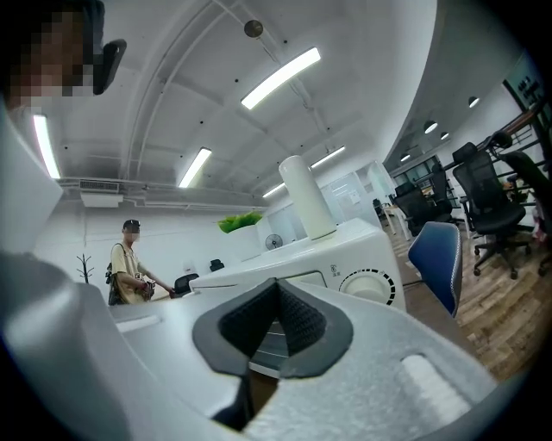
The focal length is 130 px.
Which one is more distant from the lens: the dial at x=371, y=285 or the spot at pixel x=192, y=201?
The spot at pixel x=192, y=201.
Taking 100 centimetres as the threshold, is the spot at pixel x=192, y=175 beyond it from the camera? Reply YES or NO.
YES.
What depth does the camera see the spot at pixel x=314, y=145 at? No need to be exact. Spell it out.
Four hundred twenty-four centimetres.
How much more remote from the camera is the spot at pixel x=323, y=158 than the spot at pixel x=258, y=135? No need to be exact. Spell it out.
Sixty-three centimetres.
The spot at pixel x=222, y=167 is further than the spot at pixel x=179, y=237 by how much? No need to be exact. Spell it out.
Seventy-four centimetres.
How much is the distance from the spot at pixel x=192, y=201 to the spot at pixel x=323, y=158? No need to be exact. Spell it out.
Four hundred eight centimetres.
